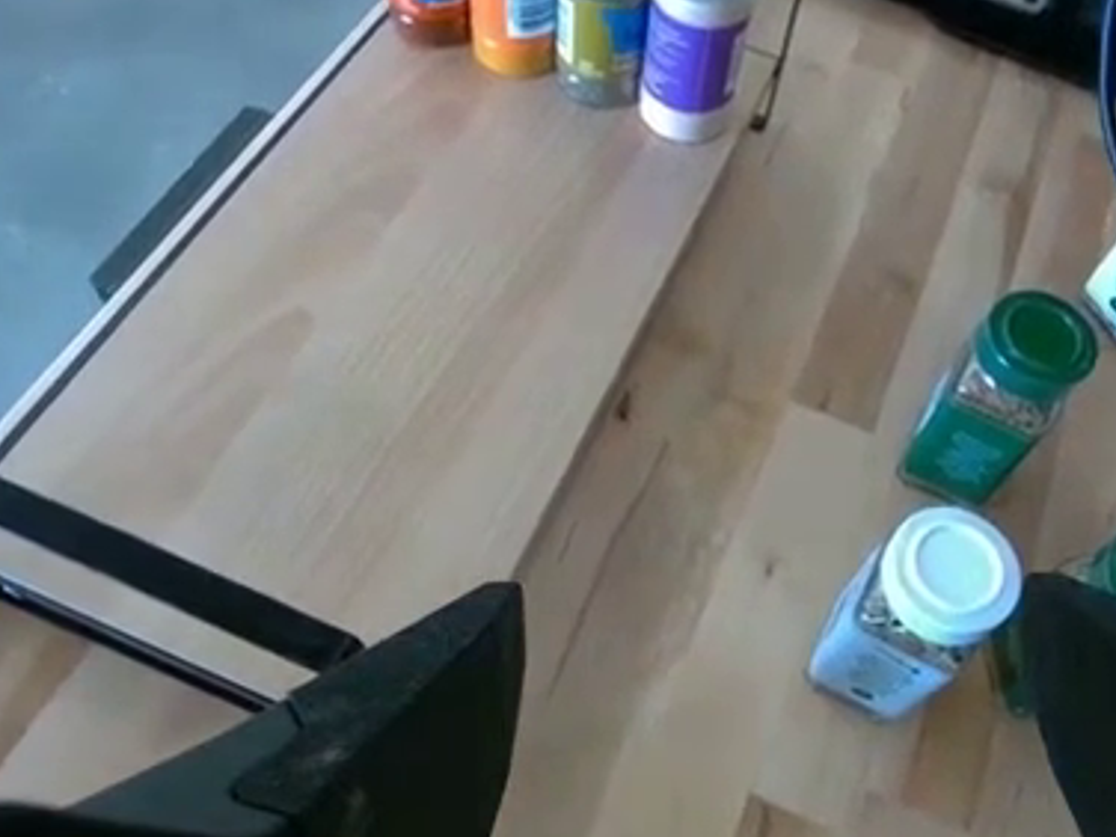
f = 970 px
Where should a text box go to avoid covering the dark-lidded jar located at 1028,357, left or right?
Answer: left
Of the two sideways gaps around the wooden board located at 749,832, is the gap to the left border the larger one?
Answer: yes
If you counted objects on each side of the photo's vertical midline, which side's count, right or left, would include the dark-lidded jar?
Answer: right
Would the centre of the photo get closer to the wooden board located at 749,832 if the wooden board located at 749,832 were nudged slightly leftward?
Answer: yes
